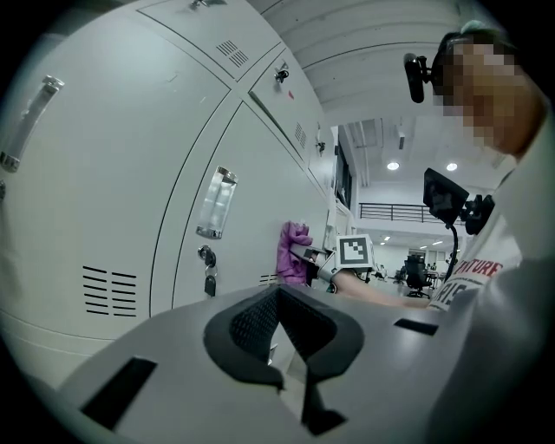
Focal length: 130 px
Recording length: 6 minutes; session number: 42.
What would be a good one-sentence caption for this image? A person wearing head-mounted gear works beside a row of pale metal lockers, seen from a gripper's camera.
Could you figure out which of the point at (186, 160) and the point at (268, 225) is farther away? the point at (268, 225)
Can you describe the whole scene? A wide fisheye view shows a gripper in front of a wall of pale metal lockers with vents, label holders and keys in some locks. On the right, a person in a white shirt with red lettering wears a head-mounted device and reaches toward the lockers, near a purple item and a black-and-white square marker. Behind them is a bright indoor space with ceiling lights and a railing.
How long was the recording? 6 minutes
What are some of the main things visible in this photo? Lockers, keys, a gripper, a person, a purple item
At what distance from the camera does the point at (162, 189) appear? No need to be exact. around 13 centimeters
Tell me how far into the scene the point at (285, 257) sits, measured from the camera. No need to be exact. around 32 centimeters
